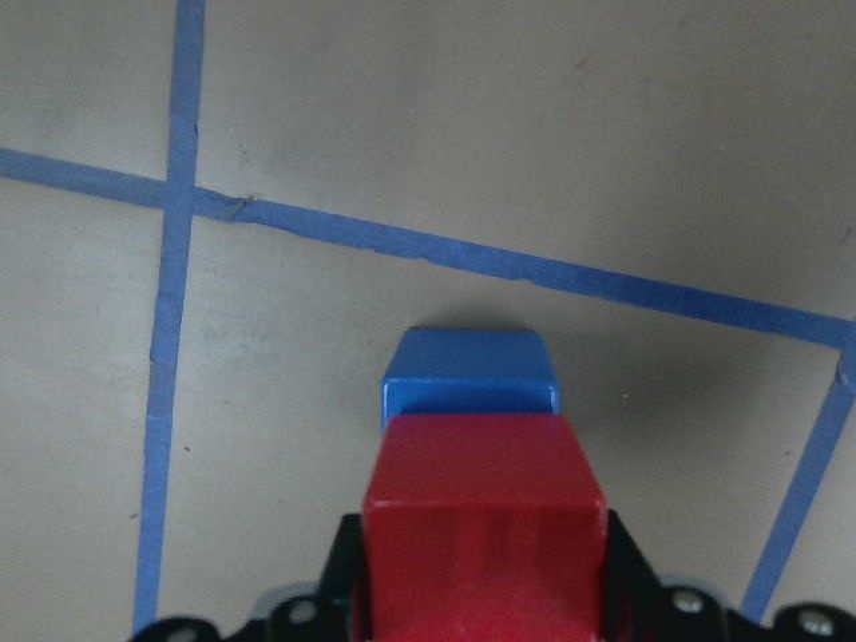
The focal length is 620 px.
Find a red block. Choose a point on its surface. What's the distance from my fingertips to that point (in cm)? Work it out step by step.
Where the fingertips would meet: pixel (477, 549), depth ≈ 16.0 cm
Red block: pixel (486, 504), depth ≈ 12.7 cm
Ahead = object depth - fingertip depth = 12.7 - 16.0 = -3.3 cm
Right of the fingertips ≈ 0.0 cm
Down from the fingertips ≈ -2.1 cm
Distance = sqrt(ahead^2 + right^2 + down^2) = sqrt((-3.3)^2 + 0.0^2 + (-2.1)^2) = 3.9 cm
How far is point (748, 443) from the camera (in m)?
0.221
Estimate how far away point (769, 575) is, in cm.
23.4
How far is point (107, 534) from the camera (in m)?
0.253
